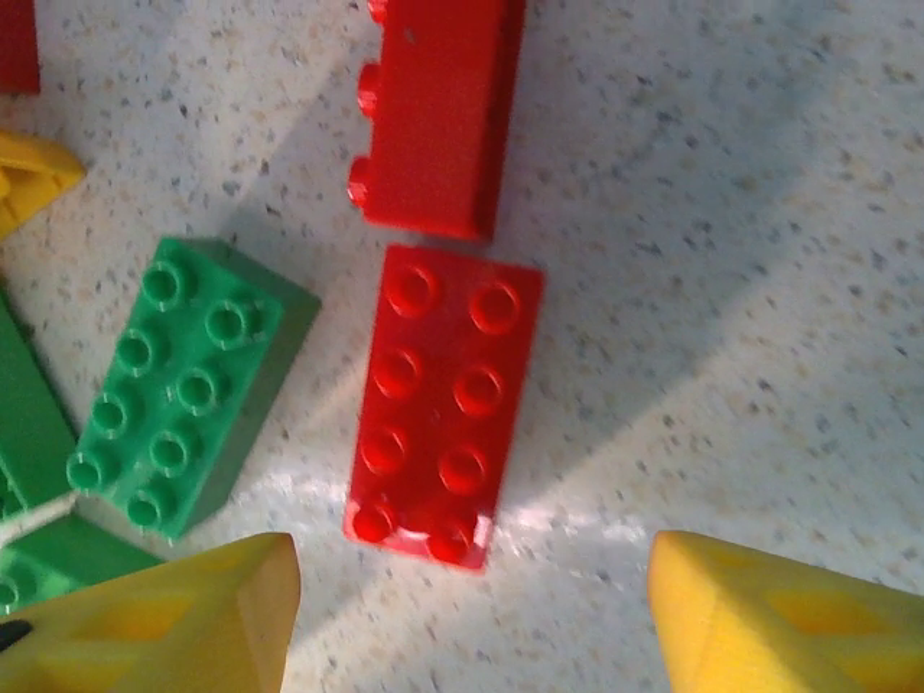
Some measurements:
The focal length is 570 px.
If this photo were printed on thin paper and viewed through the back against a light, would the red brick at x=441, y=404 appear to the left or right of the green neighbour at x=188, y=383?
left
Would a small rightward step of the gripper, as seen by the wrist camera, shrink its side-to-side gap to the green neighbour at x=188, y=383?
no
